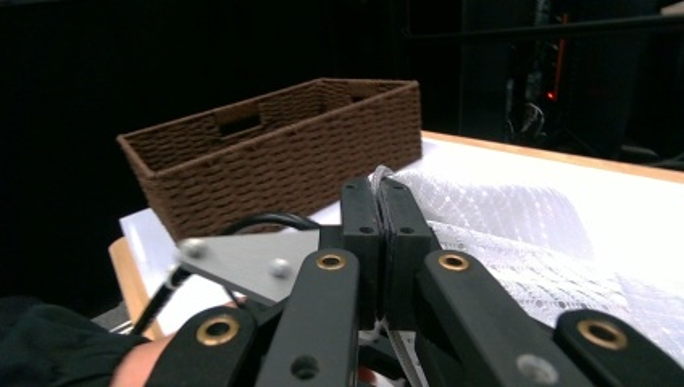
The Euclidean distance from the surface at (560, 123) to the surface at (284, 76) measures 137 centimeters.
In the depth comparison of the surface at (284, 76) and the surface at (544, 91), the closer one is the surface at (284, 76).
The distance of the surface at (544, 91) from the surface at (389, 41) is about 94 centimeters.
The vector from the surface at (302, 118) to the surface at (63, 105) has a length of 65 centimeters.
